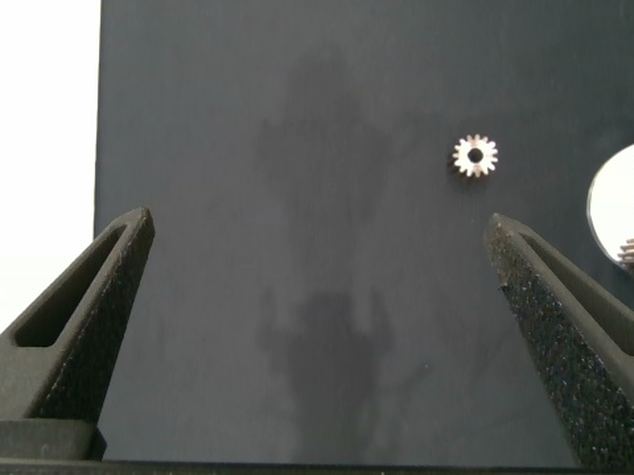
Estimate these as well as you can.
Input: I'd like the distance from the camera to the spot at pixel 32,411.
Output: 6.1 cm.
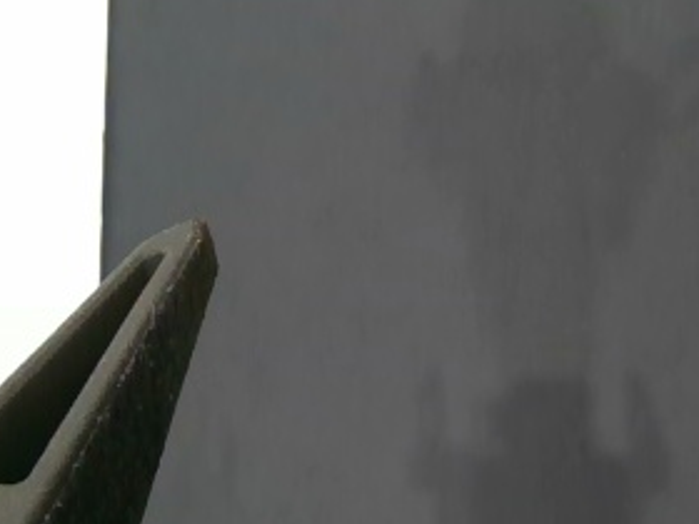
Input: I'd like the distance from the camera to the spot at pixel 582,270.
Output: 42.6 cm.
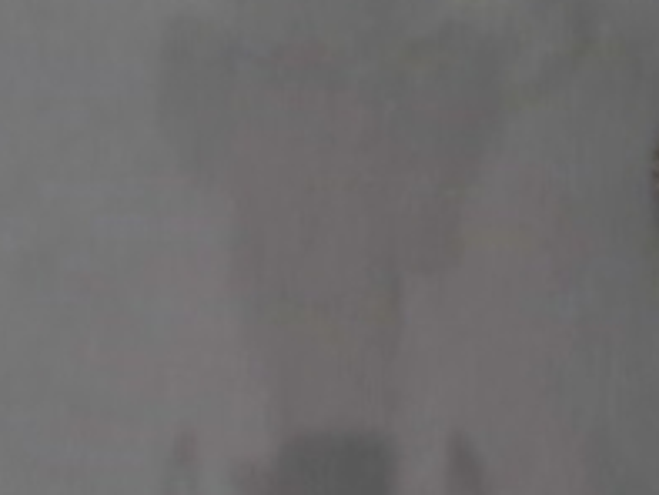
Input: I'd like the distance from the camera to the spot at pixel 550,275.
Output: 43.4 cm.
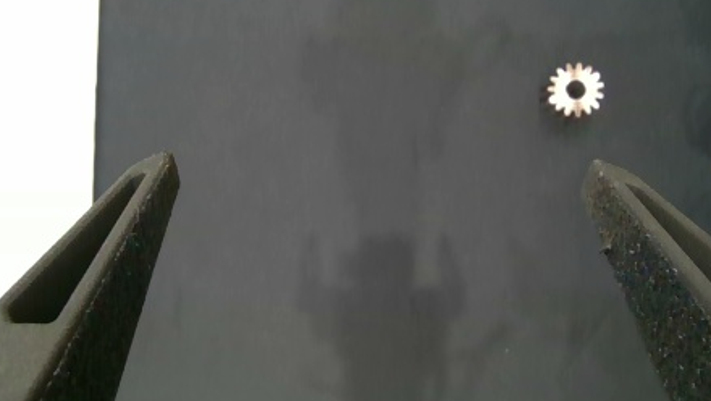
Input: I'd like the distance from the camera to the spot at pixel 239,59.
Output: 44.2 cm.
